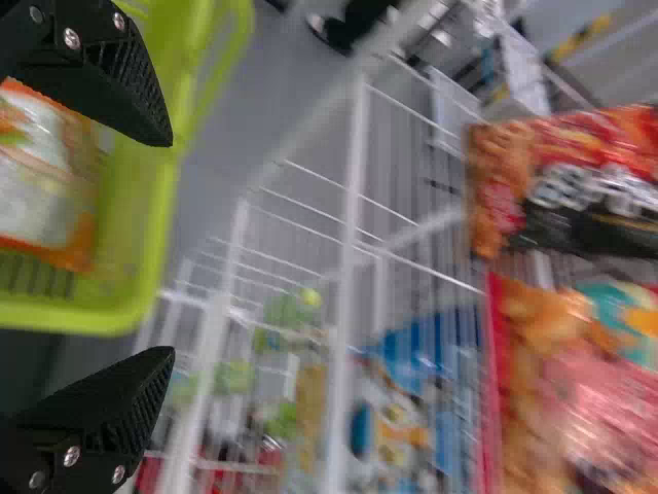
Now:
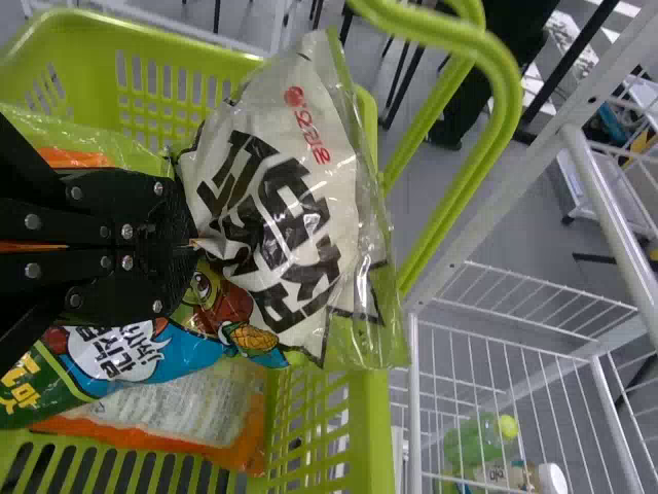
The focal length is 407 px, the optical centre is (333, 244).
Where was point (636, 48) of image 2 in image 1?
[405, 26]
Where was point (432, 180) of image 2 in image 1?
[317, 82]
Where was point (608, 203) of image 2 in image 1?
[356, 134]
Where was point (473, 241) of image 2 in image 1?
[292, 145]
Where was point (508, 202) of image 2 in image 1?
[319, 119]
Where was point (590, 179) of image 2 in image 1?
[354, 115]
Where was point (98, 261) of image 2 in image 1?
out of view
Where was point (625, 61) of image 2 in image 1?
[398, 32]
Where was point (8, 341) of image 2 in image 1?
out of view
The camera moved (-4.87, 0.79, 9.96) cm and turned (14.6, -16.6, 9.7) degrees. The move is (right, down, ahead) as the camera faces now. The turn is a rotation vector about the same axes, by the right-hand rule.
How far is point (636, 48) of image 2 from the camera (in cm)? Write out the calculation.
In image 1: (405, 26)
Lens distortion: small
With the camera's turn undone = (405, 26) rotated by (-14.6, 16.6, -9.7) degrees = (492, 116)
Shift in x = 492 - 636 = -144 px
Pixels from centre = 492 - 333 = 159 px
Depth = (focal length · move right - pixels from centre · move ahead) / shift = (407 · (-4.87) - 159 · 9.96) / (-144) = (-1982.09 - 1583.64) / (-144) = -3565.73 / (-144) = 24.8 cm
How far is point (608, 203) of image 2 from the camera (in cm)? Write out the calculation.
In image 1: (356, 134)
Lens distortion: small
With the camera's turn undone = (356, 134) rotated by (-14.6, 16.6, -9.7) degrees = (466, 225)
Shift in x = 466 - 608 = -142 px
Pixels from centre = 466 - 333 = 133 px
Depth = (focal length · move right - pixels from centre · move ahead) / shift = (407 · (-4.87) - 133 · 9.96) / (-142) = (-1982.09 - 1324.68) / (-142) = -3306.77 / (-142) = 23.3 cm
